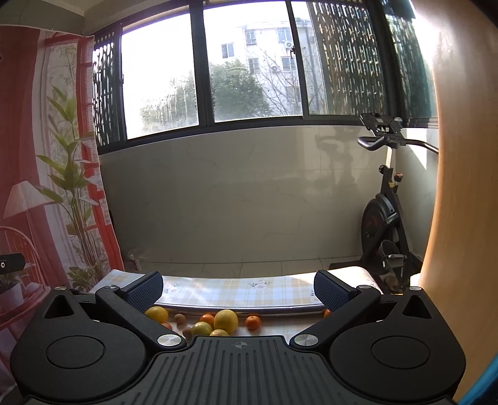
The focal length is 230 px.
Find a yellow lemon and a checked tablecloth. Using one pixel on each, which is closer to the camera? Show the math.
Yellow lemon: at (225, 319), depth ≈ 48.5 cm
Checked tablecloth: at (237, 292), depth ≈ 66.0 cm
Depths: 48.5 < 66.0
Closer: yellow lemon
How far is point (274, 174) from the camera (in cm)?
155.0
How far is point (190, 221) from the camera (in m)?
1.73
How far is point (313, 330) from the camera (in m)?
0.06
